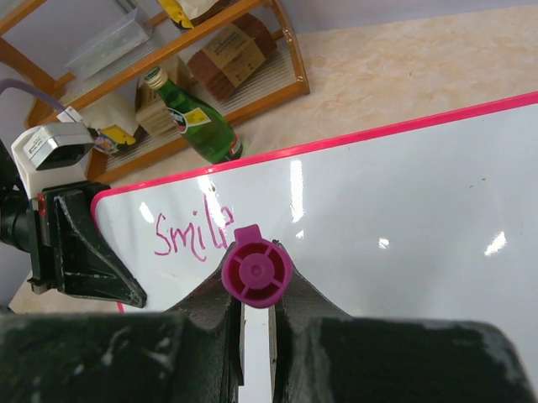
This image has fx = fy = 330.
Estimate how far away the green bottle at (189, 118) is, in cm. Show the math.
Physical span: about 5.4 cm
Edges: (178, 128), (206, 104)
Apparent span = sqrt((206 - 178)^2 + (128 - 104)^2) = 37 px
Depth = focal length * physical span / apparent span = 330 * 5.4 / 37 = 48.2 cm
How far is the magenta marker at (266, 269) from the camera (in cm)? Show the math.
Physical span: about 1.6 cm
Edges: (227, 257), (290, 277)
Apparent span = sqrt((290 - 227)^2 + (277 - 257)^2) = 66 px
Depth = focal length * physical span / apparent span = 330 * 1.6 / 66 = 8.0 cm
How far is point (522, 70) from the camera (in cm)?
39.4
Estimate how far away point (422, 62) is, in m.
0.469
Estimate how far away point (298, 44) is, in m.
0.621
